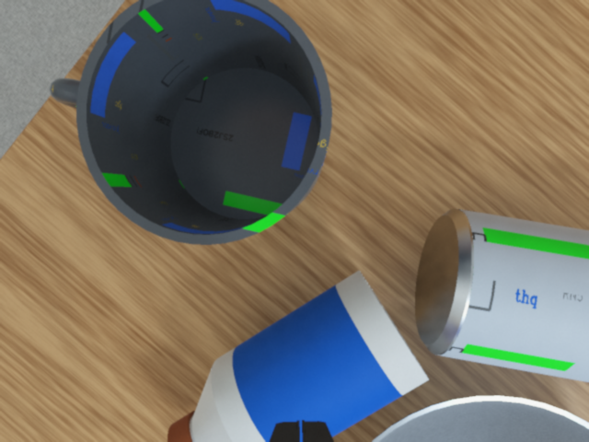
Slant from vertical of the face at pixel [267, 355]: 38°
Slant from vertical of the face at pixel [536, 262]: 60°
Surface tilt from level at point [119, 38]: 89°
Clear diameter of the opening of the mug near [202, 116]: 0.09m
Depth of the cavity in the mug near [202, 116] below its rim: 0.09m
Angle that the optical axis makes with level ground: 85°
